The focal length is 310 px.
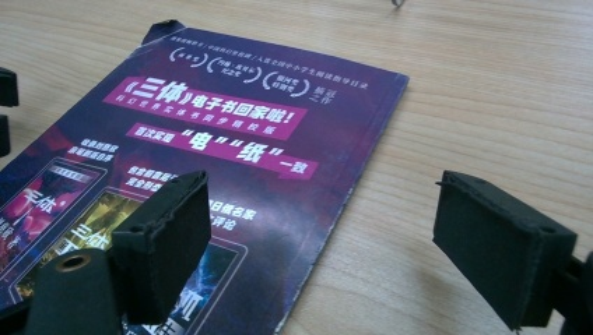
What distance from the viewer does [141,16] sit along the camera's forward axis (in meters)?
0.275

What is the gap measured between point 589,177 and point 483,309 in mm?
73

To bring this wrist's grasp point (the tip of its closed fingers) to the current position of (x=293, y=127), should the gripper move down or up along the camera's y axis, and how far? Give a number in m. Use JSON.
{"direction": "up", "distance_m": 0.027}

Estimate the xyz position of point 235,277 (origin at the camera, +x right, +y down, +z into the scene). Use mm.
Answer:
(-23, 42, 117)

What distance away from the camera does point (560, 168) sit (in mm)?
127

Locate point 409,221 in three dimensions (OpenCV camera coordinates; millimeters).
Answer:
(47, 22, 126)

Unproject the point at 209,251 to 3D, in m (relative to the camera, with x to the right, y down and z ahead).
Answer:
(-0.035, 0.035, 0.124)

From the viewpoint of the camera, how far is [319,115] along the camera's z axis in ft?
0.514

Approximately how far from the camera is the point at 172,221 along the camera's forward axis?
0.233ft

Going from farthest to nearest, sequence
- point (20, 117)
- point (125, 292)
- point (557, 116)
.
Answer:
point (20, 117) → point (557, 116) → point (125, 292)

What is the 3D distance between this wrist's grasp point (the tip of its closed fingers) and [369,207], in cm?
3.3

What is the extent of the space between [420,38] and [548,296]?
0.168 m

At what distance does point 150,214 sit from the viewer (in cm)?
6.9

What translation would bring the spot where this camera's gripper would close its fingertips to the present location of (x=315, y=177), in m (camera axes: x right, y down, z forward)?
(0.000, -0.002, 0.023)

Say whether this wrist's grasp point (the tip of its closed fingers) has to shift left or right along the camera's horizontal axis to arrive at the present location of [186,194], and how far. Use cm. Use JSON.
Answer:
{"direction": "left", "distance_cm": 3.7}

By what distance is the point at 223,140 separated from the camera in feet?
0.518

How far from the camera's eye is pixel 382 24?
0.205m

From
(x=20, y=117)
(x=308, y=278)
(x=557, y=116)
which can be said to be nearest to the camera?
(x=308, y=278)

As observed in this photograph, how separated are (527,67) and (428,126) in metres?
0.067

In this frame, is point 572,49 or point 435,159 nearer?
point 435,159

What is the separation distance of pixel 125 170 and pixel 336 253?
0.378 feet

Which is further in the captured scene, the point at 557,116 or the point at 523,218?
the point at 557,116

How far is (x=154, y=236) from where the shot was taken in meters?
0.063

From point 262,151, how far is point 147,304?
93 mm

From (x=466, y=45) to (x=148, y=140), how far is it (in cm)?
19.1

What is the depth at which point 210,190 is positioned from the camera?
0.141 metres
